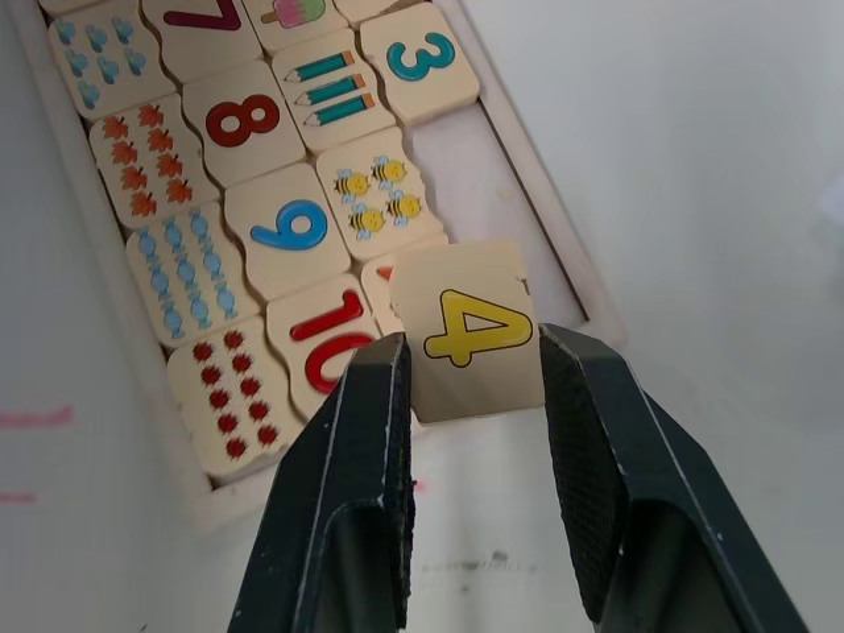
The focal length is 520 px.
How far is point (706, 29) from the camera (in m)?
0.17
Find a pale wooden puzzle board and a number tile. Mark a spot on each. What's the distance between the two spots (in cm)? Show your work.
Pale wooden puzzle board: pixel (488, 125), depth: about 15.8 cm
Number tile: pixel (412, 45), depth: about 15.8 cm
Gap in the image plane: about 3.5 cm
Depth gap = 15.8 - 15.8 = 0.0 cm
Distance = sqrt(gap in the image plane^2 + depth gap^2) = sqrt(3.5^2 + 0.0^2) = 3.5 cm
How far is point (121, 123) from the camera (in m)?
0.15
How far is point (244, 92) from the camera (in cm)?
15.2
